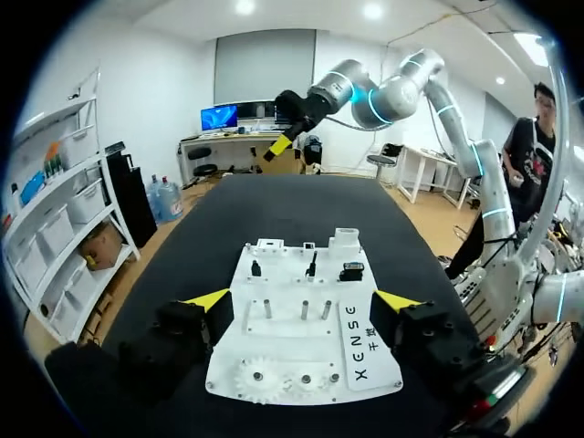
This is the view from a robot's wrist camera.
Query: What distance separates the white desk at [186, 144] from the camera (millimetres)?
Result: 2221 millimeters from the camera.
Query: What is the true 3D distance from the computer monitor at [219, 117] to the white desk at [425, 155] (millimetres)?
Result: The distance is about 3002 millimeters.
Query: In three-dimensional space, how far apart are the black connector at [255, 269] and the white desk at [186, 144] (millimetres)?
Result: About 2741 millimeters apart.
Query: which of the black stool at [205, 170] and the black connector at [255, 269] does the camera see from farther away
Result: Farther: the black stool
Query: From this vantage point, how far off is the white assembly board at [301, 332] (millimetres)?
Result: 234 millimeters or so.
